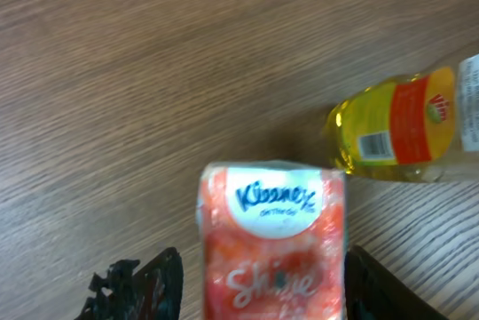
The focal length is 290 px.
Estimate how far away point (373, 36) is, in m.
0.242
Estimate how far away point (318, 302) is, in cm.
10.6
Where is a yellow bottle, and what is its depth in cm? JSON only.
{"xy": [447, 124], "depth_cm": 12.0}
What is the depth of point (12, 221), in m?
0.180
